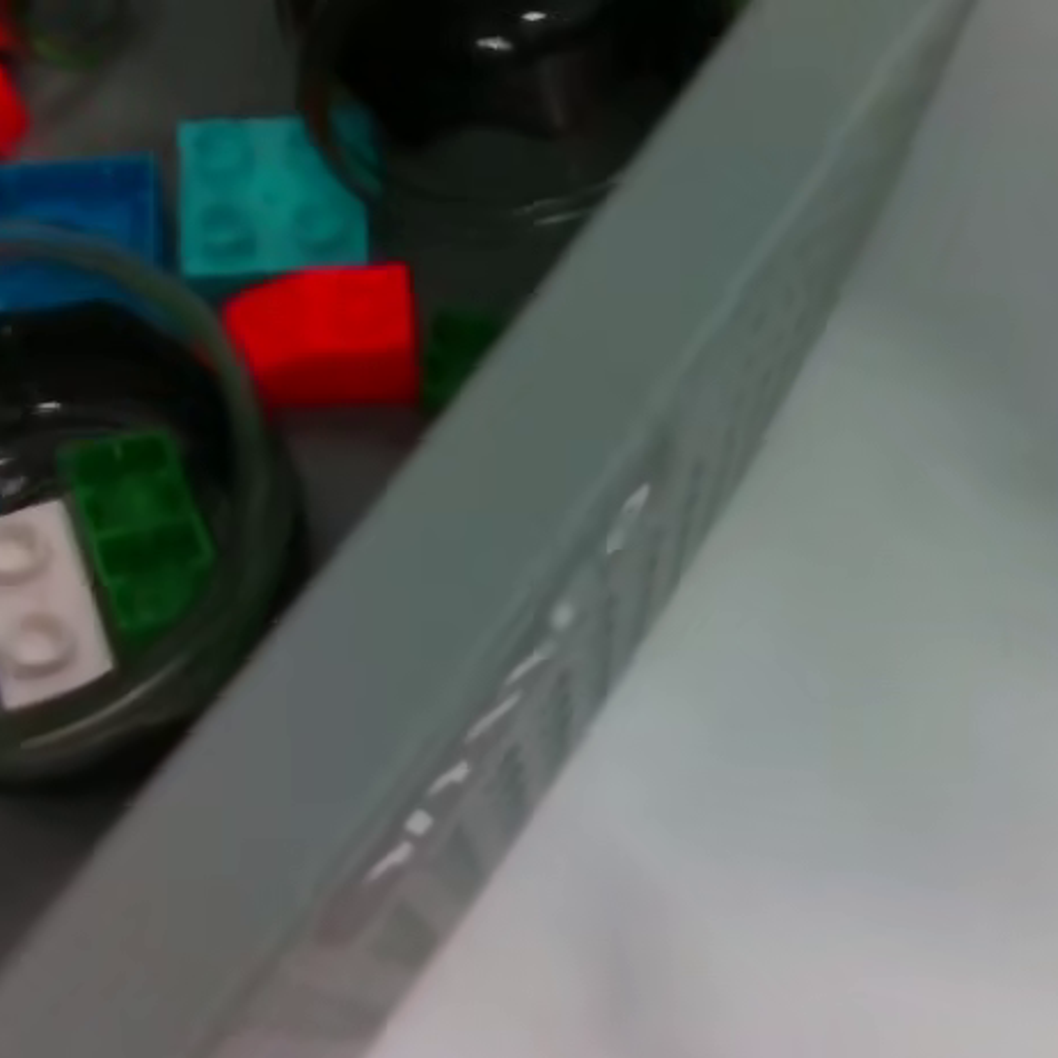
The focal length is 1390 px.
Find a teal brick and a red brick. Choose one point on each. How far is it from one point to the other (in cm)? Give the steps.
Teal brick: pixel (271, 204), depth ≈ 25.1 cm
Red brick: pixel (326, 333), depth ≈ 23.4 cm
Gap in the image plane ≈ 2.9 cm
Depth gap = 25.1 - 23.4 = 1.7 cm
Straight-line distance = √(gap in the image plane² + depth gap²) = √(2.9² + 1.7²) = 3.4 cm
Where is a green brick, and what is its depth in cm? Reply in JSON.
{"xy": [138, 534], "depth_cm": 21.7}
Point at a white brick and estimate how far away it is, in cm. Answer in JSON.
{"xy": [28, 601], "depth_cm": 21.3}
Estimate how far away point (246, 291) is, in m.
0.250
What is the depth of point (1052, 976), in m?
0.222
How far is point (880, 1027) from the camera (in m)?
0.218
